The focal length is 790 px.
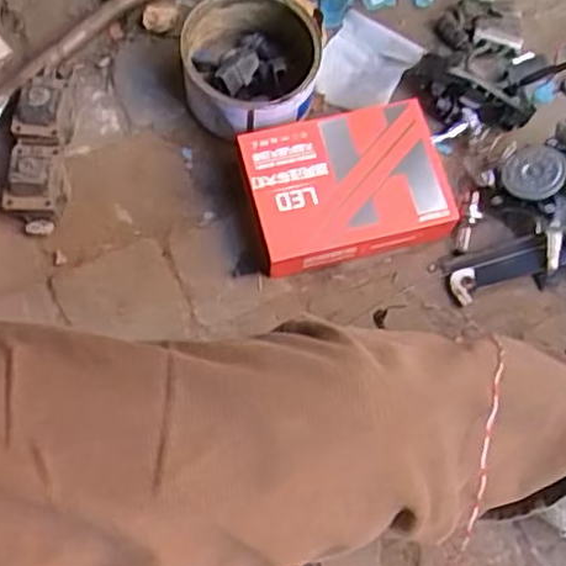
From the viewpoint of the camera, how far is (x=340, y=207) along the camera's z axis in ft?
2.744

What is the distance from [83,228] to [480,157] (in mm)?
466

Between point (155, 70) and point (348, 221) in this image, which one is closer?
point (348, 221)

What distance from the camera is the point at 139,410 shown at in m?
0.386

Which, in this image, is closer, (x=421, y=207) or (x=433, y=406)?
(x=433, y=406)

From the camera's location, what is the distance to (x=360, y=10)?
988 millimetres

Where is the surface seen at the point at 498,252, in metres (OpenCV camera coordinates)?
(0.241, -0.034, 0.877)

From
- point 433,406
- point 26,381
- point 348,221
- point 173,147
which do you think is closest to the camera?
point 26,381

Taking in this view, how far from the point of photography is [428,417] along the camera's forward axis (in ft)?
1.440

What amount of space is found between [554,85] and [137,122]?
0.505 metres

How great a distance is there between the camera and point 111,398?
39.0cm

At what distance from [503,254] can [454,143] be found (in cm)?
15.1

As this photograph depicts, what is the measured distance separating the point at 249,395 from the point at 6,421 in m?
0.116

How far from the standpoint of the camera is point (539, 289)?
0.870m

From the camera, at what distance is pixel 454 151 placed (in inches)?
36.65

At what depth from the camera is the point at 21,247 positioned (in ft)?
2.823

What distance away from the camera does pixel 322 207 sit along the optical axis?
0.839 metres

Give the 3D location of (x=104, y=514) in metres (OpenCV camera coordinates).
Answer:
(-0.082, 0.106, 0.366)

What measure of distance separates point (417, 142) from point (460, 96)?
10.7 centimetres

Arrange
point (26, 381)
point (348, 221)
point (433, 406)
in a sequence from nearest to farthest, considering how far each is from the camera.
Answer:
1. point (26, 381)
2. point (433, 406)
3. point (348, 221)

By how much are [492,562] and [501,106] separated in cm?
50.1

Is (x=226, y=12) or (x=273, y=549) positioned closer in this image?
(x=273, y=549)

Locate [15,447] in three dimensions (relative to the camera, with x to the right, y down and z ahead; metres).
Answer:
(-0.123, 0.075, 0.367)
